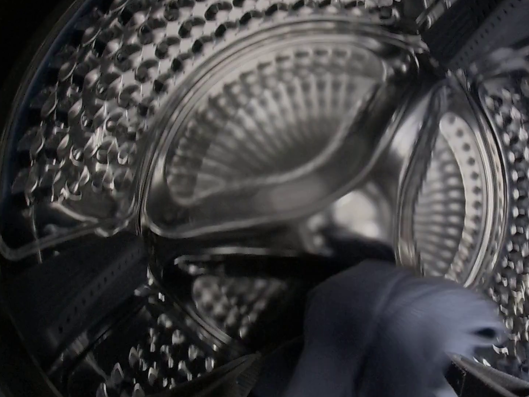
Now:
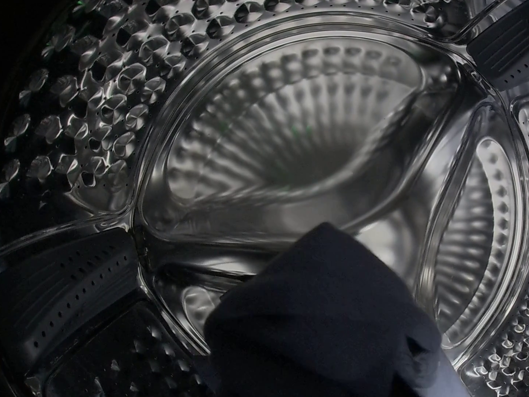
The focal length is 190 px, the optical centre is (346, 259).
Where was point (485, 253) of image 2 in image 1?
[461, 219]
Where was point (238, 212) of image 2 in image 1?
[234, 202]
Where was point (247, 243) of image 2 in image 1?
[244, 227]
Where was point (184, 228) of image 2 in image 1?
[186, 223]
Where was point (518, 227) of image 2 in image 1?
[489, 191]
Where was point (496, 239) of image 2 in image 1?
[472, 205]
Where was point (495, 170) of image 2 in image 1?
[463, 142]
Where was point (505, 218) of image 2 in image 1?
[477, 185]
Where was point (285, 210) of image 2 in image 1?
[272, 194]
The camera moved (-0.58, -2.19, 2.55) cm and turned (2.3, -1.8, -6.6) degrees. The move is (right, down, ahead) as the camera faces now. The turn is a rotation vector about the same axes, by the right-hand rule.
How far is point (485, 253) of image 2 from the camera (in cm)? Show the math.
In image 1: (461, 219)
Lens distortion: too large to triangulate
Depth ≈ 23.2 cm
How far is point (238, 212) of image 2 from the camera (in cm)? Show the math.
In image 1: (234, 202)
Lens distortion: too large to triangulate
Depth ≈ 15.1 cm
